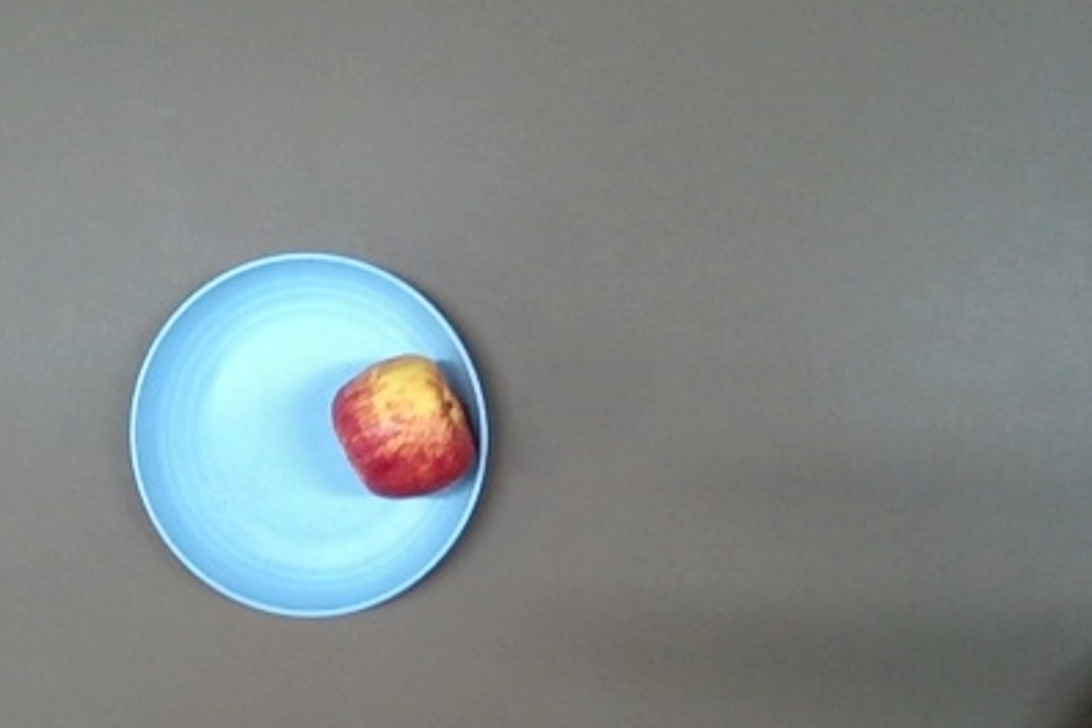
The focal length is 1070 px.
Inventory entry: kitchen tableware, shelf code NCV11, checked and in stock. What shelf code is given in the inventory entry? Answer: Shelf code NCV11
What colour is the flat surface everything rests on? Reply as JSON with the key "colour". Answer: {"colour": "grey"}
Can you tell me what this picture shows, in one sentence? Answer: A red and yellow apple sits near the right edge of a round light blue plate on a plain grey surface.
In this image, is the apple located at (403, 423) narrower than 1.5 inches? Answer: nope
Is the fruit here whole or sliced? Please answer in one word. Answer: Whole
